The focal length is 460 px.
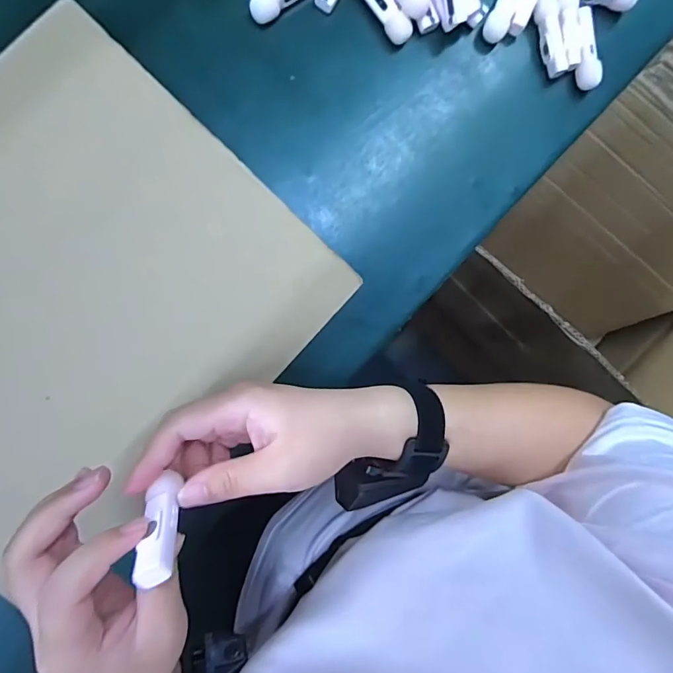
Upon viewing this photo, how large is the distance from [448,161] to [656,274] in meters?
0.416

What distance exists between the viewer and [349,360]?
38.6 centimetres

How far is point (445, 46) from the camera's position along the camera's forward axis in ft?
1.296

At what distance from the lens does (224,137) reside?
13.73 inches

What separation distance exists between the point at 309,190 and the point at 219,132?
80mm

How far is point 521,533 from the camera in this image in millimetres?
253

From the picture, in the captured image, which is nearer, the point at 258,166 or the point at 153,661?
the point at 153,661

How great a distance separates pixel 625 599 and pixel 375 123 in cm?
36.1

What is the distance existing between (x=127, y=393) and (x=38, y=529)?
0.196 metres

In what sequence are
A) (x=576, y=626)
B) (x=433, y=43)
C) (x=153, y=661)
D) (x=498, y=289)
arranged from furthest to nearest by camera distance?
(x=498, y=289) → (x=433, y=43) → (x=153, y=661) → (x=576, y=626)

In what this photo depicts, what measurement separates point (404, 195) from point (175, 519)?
300 millimetres

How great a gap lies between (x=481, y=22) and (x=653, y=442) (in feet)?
1.176

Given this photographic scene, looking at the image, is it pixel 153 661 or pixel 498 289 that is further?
pixel 498 289

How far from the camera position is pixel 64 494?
225mm

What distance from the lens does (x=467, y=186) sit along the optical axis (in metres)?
0.399

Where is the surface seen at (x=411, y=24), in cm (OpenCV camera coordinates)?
(6.1, -25.4, 37.2)

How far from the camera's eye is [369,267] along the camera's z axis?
39.1cm

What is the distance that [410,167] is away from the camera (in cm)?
38.9

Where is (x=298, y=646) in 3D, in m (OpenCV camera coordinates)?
(-0.024, 0.194, 0.286)

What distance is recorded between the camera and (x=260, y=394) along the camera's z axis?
261mm

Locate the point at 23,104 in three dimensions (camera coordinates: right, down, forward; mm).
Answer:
(-215, -159, 314)

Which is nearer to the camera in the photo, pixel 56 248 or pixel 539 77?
pixel 56 248

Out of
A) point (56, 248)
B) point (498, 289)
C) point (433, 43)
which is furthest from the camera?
point (498, 289)
